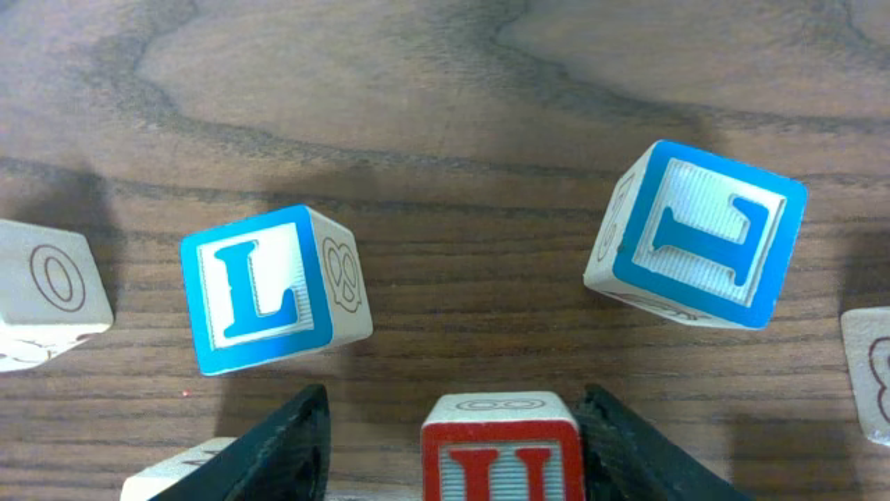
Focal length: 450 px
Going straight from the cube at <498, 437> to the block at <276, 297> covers 5.2 centimetres.
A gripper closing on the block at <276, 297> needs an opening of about 3.8 centimetres.
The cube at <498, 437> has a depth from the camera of 8.3 centimetres.
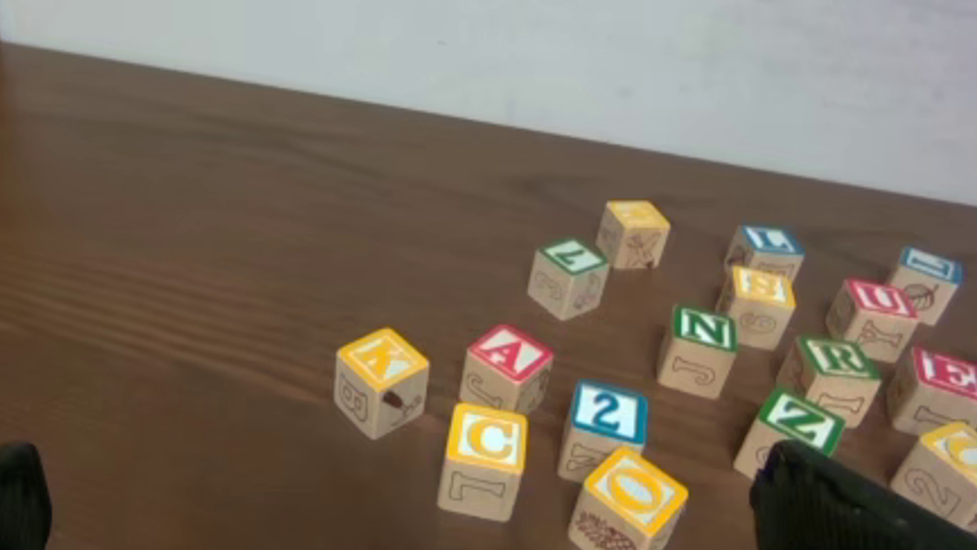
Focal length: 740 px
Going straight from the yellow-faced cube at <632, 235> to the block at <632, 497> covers 20.0 centimetres.
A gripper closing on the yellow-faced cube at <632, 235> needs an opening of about 4.1 centimetres.
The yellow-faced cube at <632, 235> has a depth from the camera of 43.3 centimetres.
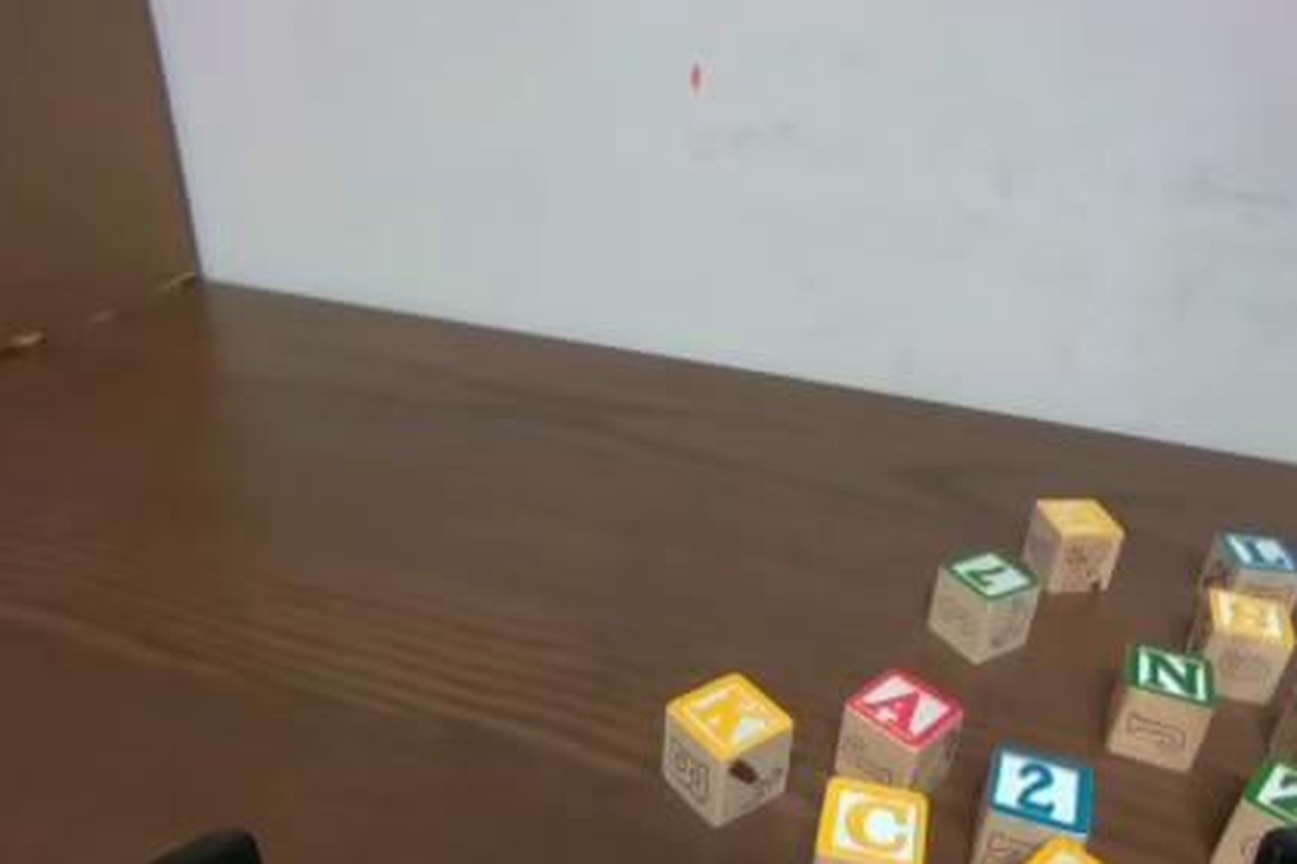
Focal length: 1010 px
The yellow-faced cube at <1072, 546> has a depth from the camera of 43.3 centimetres.
